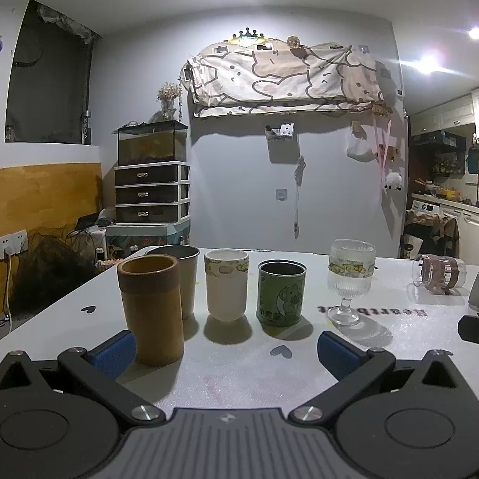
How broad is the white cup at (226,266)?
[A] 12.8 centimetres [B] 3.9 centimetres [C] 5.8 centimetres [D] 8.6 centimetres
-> C
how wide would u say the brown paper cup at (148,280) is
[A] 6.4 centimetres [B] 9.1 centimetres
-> A
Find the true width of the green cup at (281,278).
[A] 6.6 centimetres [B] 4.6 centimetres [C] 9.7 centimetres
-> A
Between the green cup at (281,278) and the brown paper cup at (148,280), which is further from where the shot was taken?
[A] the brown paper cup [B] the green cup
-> B
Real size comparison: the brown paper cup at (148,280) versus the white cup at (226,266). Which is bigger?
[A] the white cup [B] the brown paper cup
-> B
